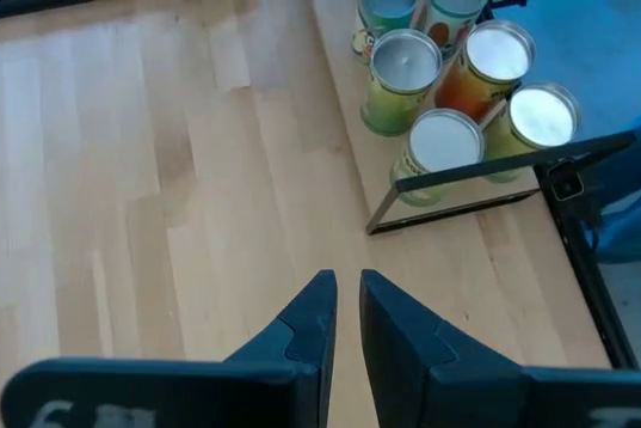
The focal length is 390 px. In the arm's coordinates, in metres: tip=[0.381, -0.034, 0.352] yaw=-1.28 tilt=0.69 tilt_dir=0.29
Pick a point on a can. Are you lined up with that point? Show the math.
Can: at (406, 57)
Going straight down, the gripper lands at: (321, 339)
Offset right in the image ≈ 0.083 m
Offset up in the image ≈ 0.253 m
Image right, in the arm's axes = (cos(yaw), sin(yaw)) = (cos(-1.28), sin(-1.28)) = (0.287, -0.958)
Image up, in the arm's axes = (-sin(yaw), cos(yaw)) = (0.958, 0.287)
Move = offset right × image right + offset up × image up = 0.083 × (0.287, -0.958) + 0.253 × (0.958, 0.287) = (0.266, -0.007) m
Target = tip + move = (0.381, -0.034) + (0.266, -0.007) = (0.647, -0.041) m
Distance to move = √(0.266² + (-0.007)²) = 0.266 m
Lined up (within 0.02 m)? 0.266 ≥ 0.02, so no
